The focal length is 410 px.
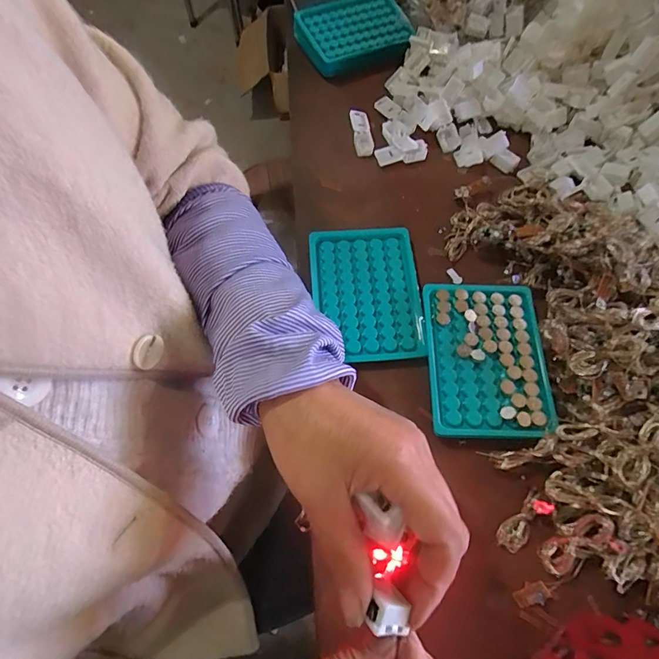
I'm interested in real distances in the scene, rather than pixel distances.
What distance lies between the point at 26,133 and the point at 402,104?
1.368ft

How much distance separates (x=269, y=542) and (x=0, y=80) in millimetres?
539

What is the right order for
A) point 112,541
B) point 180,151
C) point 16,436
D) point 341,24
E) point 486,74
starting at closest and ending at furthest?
point 16,436 < point 112,541 < point 180,151 < point 486,74 < point 341,24

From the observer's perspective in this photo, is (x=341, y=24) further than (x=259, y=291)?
Yes

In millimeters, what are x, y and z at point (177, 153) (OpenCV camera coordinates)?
(-113, -130, 305)

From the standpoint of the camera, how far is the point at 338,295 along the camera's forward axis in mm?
378

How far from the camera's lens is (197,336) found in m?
0.281

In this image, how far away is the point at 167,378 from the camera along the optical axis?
284 mm

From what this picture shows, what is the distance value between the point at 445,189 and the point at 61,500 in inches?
16.53

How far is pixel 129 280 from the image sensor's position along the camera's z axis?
235 mm

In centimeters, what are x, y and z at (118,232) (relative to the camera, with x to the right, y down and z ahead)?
(-11.3, -5.2, 22.2)

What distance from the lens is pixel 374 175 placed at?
45.4 centimetres

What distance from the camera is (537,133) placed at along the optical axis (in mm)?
466

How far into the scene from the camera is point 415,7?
0.525 m

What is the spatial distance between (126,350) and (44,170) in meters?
0.101

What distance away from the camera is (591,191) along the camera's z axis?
1.362 feet

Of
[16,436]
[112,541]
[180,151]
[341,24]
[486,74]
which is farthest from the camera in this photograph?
[341,24]

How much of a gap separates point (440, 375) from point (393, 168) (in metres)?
0.245

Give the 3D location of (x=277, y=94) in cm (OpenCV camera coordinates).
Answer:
(-18.5, -83.5, 146.5)

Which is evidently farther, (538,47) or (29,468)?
(538,47)

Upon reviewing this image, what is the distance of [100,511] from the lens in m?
0.215

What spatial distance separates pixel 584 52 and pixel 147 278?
531 mm

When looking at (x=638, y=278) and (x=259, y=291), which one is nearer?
(x=259, y=291)
